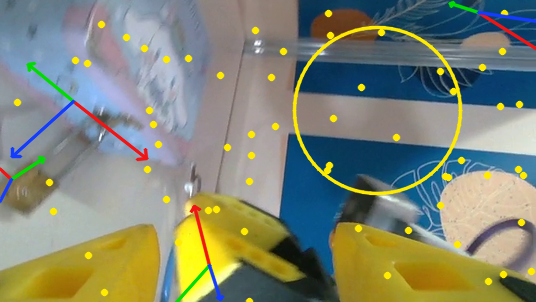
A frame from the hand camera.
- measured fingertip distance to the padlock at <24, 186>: 179mm.
